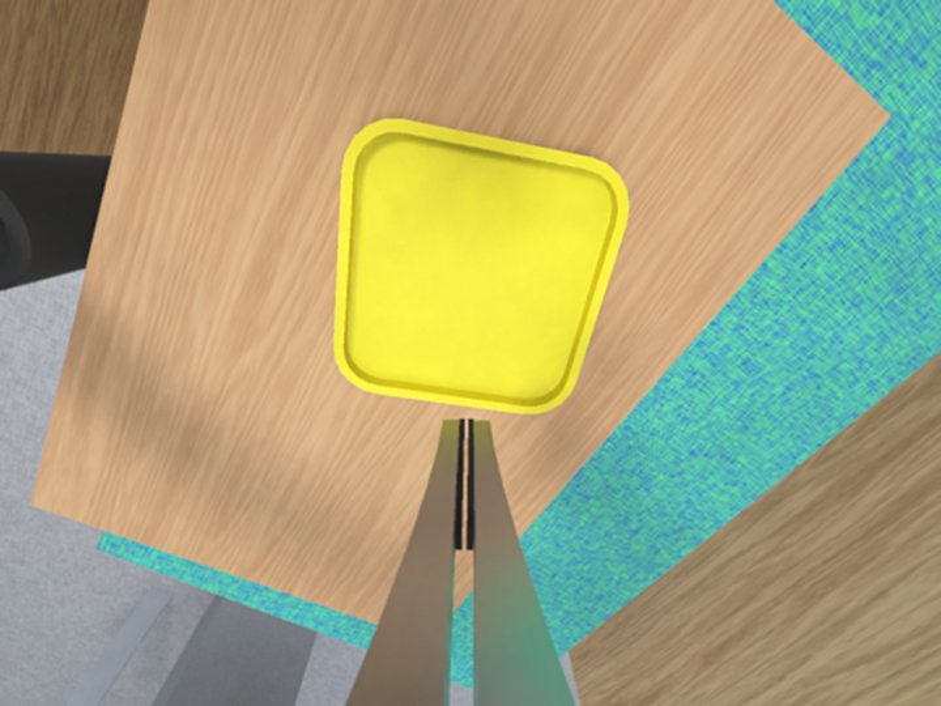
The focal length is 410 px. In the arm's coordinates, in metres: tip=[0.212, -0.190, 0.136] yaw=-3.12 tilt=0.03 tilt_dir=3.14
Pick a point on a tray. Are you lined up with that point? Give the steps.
Tray: at (471, 266)
Where the gripper would land: (462, 289)
Gap right in the picture ~ 0.006 m
Gap up in the picture ~ 0.018 m
Picture right, in the arm's axes = (cos(yaw), sin(yaw)) = (cos(-3.12), sin(-3.12)) = (-1.000, -0.022)
Picture up, in the arm's axes = (-sin(yaw), cos(yaw)) = (0.022, -1.000)
Move = gap right * picture right + gap up * picture up = 0.006 * (-1.000, -0.022) + 0.018 * (0.022, -1.000) = (-0.006, -0.018) m
New position = tip + move = (0.212, -0.190) + (-0.006, -0.018) = (0.206, -0.208) m
Distance to move = sqrt((-0.006)**2 + (-0.018)**2) = 0.019 m
Lined up (within 0.02 m)? 0.019 < 0.02, so yes
